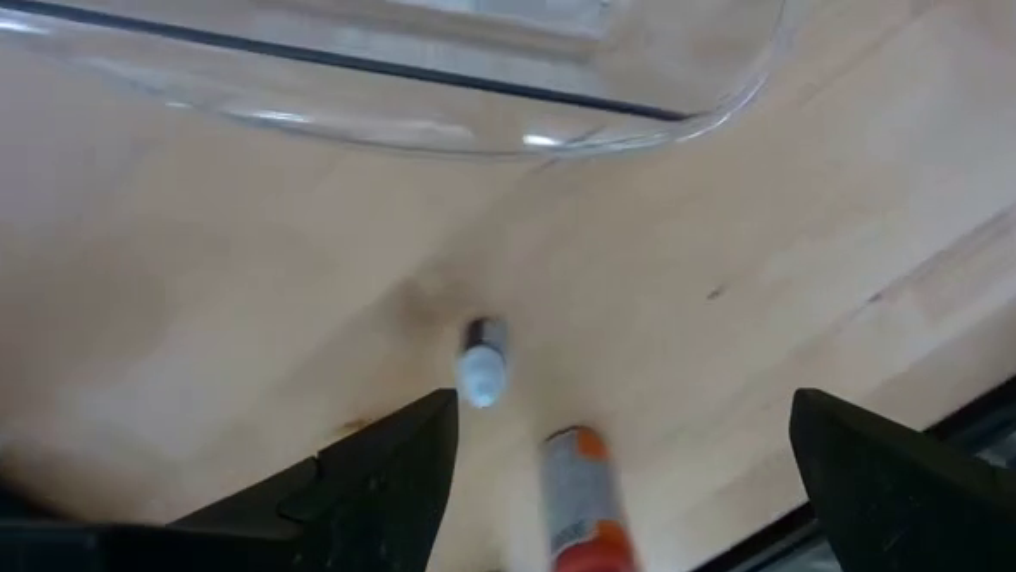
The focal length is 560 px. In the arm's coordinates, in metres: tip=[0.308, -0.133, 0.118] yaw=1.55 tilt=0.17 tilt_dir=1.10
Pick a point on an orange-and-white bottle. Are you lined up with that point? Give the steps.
Orange-and-white bottle: pixel (581, 524)
Going straight down, the gripper lands at: (534, 236)
Error right in the image ≈ 0.009 m
Error up in the image ≈ -0.097 m
Image right, in the arm's axes = (cos(yaw), sin(yaw)) = (cos(1.55), sin(1.55)) = (0.021, 1.000)
Image up, in the arm's axes = (-sin(yaw), cos(yaw)) = (-1.000, 0.021)
Move = error right · image right + error up · image up = 0.009 · (0.021, 1.000) + (-0.097) · (-1.000, 0.021) = (0.097, 0.007) m
Goal = tip + move = (0.308, -0.133) + (0.097, 0.007) = (0.405, -0.126) m
Distance to move = √(0.097² + 0.007²) = 0.097 m
Lined up (within 0.02 m)? 0.097 ≥ 0.02, so no
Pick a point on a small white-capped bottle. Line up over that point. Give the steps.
Small white-capped bottle: pixel (484, 366)
Going straight down, the gripper lands at: (534, 236)
Error right in the image ≈ -0.023 m
Error up in the image ≈ -0.041 m
Image right, in the arm's axes = (cos(yaw), sin(yaw)) = (cos(1.55), sin(1.55)) = (0.021, 1.000)
Image up, in the arm's axes = (-sin(yaw), cos(yaw)) = (-1.000, 0.021)
Move = error right · image right + error up · image up = -0.023 · (0.021, 1.000) + (-0.041) · (-1.000, 0.021) = (0.041, -0.024) m
Goal = tip + move = (0.308, -0.133) + (0.041, -0.024) = (0.349, -0.157) m
Distance to move = √(0.041² + (-0.024)²) = 0.048 m
Lined up already (within 0.02 m)? 0.048 ≥ 0.02, so no
